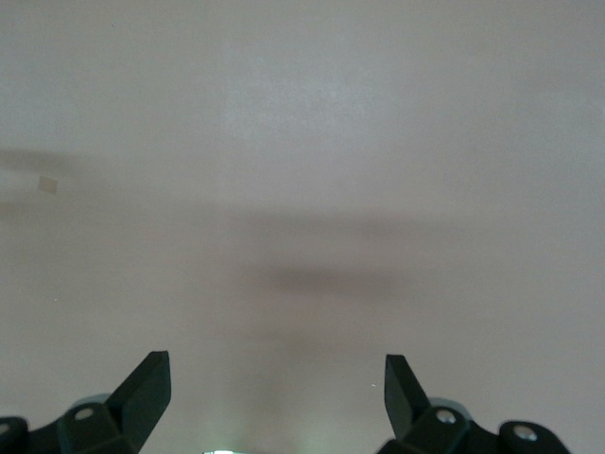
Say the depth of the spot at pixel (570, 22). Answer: Somewhere near 502 millimeters.
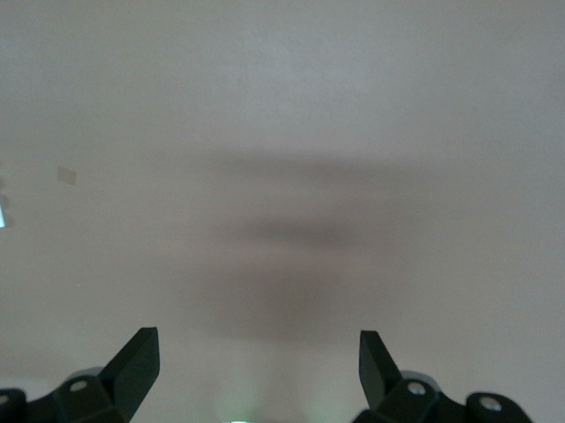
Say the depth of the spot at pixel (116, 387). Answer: Somewhere near 114 millimeters.
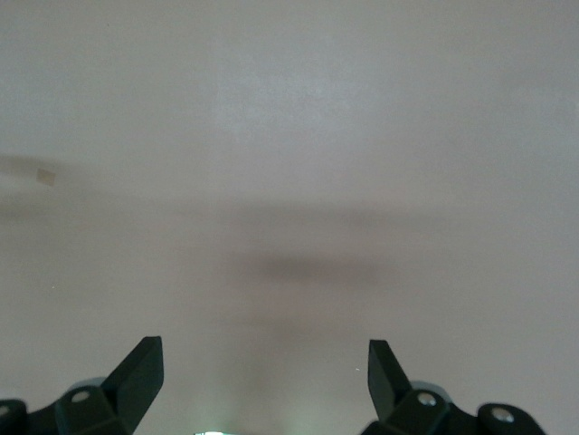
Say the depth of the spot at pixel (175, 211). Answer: Somewhere near 579 millimeters.
